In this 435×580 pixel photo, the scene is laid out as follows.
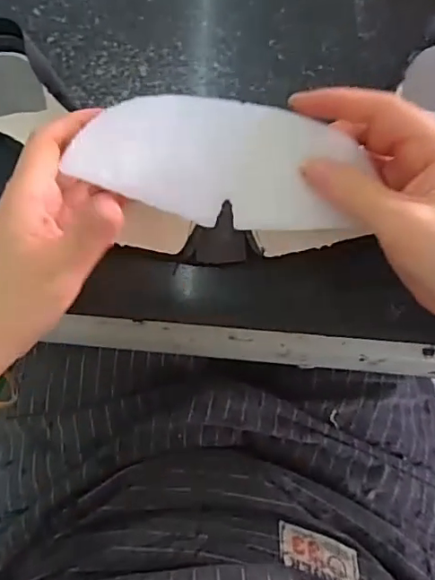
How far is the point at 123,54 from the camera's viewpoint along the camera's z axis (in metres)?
0.307

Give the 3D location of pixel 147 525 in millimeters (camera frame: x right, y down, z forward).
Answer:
(-46, 150, 351)

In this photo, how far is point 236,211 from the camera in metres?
0.266

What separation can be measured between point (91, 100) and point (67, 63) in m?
0.030

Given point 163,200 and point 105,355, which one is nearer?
point 163,200

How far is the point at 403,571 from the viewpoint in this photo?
0.374 metres

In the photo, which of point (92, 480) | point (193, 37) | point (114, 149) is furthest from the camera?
point (92, 480)

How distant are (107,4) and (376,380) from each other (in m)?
0.327

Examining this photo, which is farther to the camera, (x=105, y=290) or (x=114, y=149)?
(x=105, y=290)

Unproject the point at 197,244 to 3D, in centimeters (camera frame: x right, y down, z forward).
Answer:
(-1.1, -2.6, 29.0)

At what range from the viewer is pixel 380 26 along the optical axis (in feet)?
1.046

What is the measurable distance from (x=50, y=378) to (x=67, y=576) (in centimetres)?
12.7

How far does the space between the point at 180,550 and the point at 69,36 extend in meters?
0.328

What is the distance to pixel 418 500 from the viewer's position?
0.403 metres

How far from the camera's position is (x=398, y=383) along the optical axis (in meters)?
0.410

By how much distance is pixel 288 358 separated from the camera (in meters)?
0.347

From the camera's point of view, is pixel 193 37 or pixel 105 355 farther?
pixel 105 355

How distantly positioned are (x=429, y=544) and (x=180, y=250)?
11.04 inches

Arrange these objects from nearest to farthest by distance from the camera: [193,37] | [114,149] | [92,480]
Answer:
1. [114,149]
2. [193,37]
3. [92,480]

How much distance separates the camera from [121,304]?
1.327ft

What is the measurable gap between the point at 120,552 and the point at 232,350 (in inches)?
5.59

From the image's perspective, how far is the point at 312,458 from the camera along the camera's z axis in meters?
0.392

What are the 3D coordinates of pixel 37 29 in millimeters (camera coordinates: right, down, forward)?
(-114, -164, 302)
